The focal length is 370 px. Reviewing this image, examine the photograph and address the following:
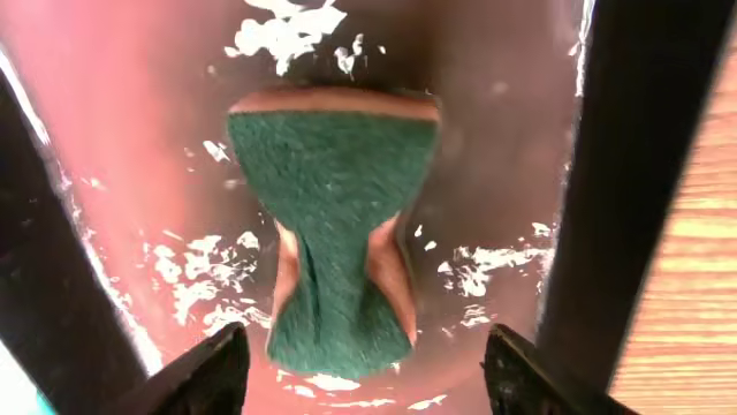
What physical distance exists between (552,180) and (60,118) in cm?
16.0

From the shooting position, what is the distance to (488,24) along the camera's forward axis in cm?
10.3

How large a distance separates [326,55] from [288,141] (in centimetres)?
3.4

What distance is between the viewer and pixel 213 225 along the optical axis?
13.5 cm

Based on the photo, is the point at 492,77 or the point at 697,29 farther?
the point at 492,77

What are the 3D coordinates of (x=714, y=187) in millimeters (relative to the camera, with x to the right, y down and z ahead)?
(121, -6, 128)

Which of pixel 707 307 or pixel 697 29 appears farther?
pixel 707 307

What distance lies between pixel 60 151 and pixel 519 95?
0.488 ft

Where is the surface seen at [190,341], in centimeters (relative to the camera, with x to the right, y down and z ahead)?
(-7.7, 6.0, 16.4)

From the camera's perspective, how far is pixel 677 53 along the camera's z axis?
0.263ft

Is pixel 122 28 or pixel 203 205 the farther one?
pixel 203 205

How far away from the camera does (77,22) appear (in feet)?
0.343

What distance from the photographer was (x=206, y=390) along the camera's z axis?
0.072 metres

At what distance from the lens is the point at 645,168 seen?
0.301 ft

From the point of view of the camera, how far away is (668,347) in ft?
0.536

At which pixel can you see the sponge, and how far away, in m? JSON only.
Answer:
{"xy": [334, 218], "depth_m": 0.099}

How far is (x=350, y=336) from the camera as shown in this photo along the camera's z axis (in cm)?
11.5

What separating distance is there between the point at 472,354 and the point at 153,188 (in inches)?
5.66
